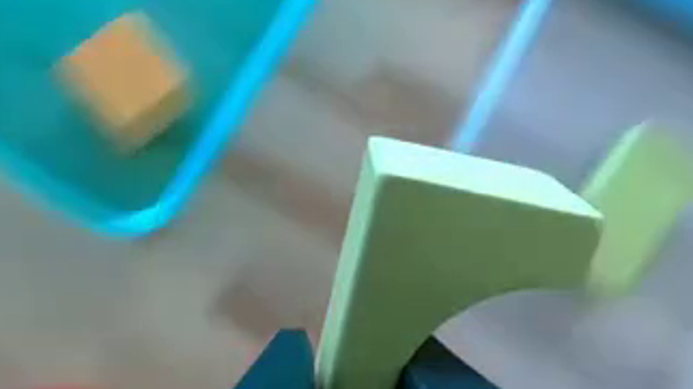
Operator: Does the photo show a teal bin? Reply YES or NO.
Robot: YES.
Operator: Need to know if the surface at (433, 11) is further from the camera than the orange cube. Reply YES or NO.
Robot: YES.
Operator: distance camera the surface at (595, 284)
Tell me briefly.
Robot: Maybe 25.4 centimeters.
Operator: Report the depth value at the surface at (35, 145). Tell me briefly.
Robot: 24.3 centimeters.
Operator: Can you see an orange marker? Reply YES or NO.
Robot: NO.
